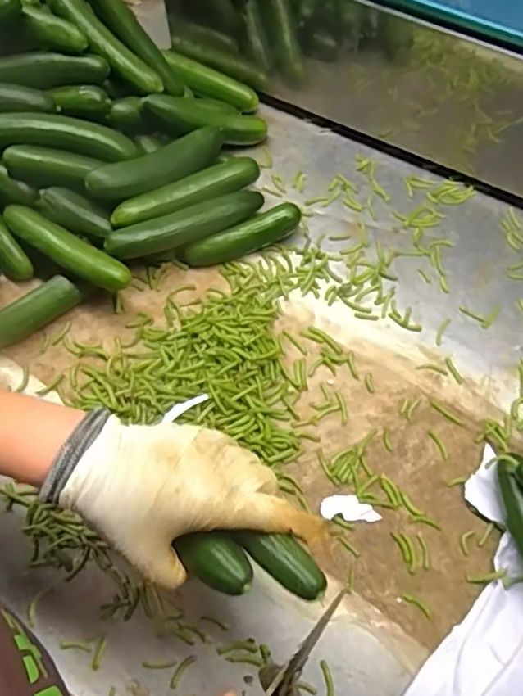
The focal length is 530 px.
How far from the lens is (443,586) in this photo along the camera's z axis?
416 millimetres

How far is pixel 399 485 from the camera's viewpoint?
446 mm

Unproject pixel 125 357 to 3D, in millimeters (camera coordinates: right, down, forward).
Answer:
(-123, 9, 486)

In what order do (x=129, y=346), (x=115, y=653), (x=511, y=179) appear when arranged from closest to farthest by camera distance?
1. (x=115, y=653)
2. (x=129, y=346)
3. (x=511, y=179)

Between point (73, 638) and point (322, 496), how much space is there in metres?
0.219

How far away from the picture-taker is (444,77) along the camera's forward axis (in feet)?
2.057

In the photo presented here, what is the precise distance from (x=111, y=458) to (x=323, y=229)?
34.0 cm

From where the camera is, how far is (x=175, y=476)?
30.4 cm

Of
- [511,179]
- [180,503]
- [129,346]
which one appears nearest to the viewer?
[180,503]

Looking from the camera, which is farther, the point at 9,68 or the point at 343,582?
the point at 9,68

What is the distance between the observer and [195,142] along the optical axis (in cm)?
52.0

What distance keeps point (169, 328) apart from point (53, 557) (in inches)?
8.39

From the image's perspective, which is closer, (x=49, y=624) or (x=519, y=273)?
(x=49, y=624)

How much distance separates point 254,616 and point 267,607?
0.040 ft

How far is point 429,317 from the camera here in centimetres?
51.1

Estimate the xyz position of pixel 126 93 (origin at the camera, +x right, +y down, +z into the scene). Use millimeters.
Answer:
(-135, -255, 535)

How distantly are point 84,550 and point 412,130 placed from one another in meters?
0.539

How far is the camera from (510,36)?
42.2cm

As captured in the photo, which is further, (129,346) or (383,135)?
(383,135)

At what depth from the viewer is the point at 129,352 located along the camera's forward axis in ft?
1.616

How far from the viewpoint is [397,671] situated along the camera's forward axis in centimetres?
39.2

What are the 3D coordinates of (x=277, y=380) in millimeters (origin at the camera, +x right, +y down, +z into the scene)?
(14, 29, 480)

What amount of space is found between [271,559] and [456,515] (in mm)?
204
